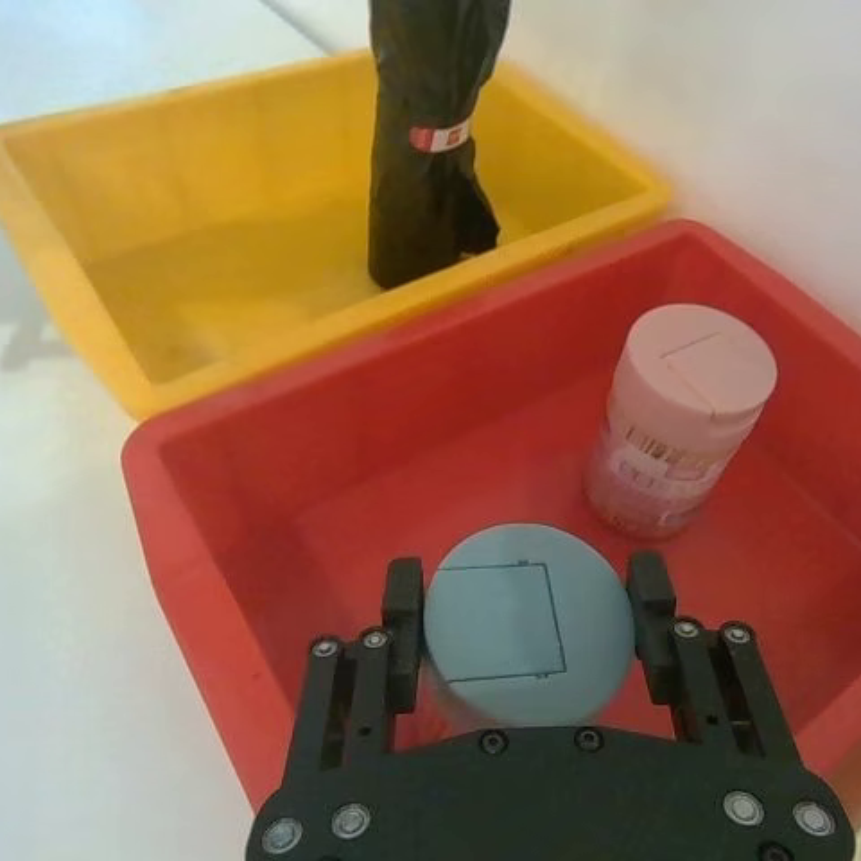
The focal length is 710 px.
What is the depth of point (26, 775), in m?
0.212
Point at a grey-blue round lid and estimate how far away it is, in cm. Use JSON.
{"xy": [524, 621], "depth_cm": 16.2}
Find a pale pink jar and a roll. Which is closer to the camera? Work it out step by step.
Pale pink jar: pixel (678, 422), depth ~ 21.9 cm
Roll: pixel (429, 126), depth ~ 27.2 cm
Comparison: 21.9 < 27.2
Answer: pale pink jar
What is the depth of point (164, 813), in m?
0.208
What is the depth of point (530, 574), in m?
0.168
